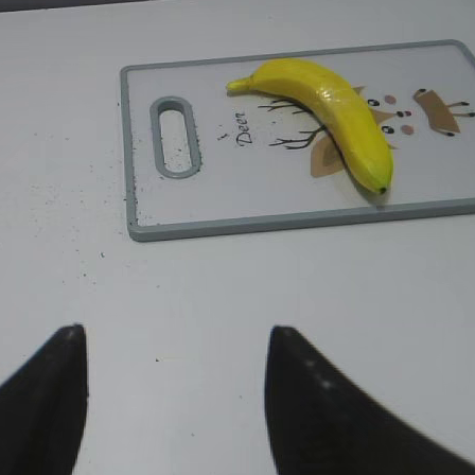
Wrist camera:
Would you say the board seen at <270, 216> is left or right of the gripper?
Right, as far as I can tell.

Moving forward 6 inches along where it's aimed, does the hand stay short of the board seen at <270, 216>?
Yes

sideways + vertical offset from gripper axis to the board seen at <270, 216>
Shift 3.1 inches to the right and 2.6 inches down.

